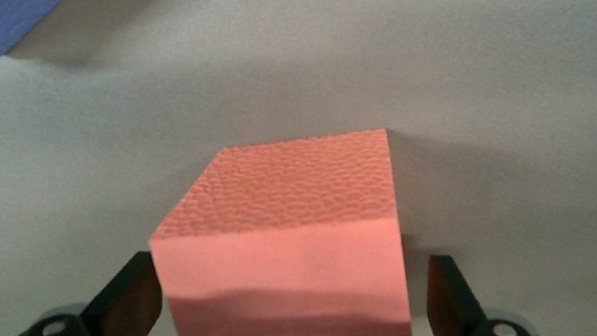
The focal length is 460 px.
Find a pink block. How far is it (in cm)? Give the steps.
Position in the image: (279, 260)
Opposite edges: (162, 284), (401, 255)
Apparent size = √((401 − 162)² + (284 − 255)²) = 241 px
True size ≈ 5.6 cm
Depth = focal length × true size / apparent size = 460 × 5.6 / 241 = 10.7 cm
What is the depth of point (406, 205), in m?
0.161
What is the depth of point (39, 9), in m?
0.149
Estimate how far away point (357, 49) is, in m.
0.149
